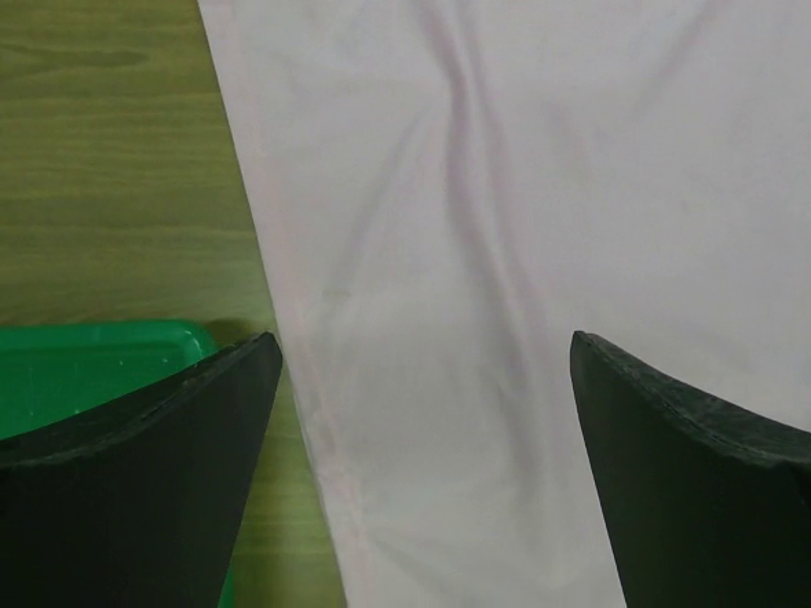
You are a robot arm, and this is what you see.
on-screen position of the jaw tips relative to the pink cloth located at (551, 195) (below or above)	below
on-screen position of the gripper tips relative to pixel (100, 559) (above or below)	above
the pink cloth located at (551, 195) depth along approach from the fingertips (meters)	0.169
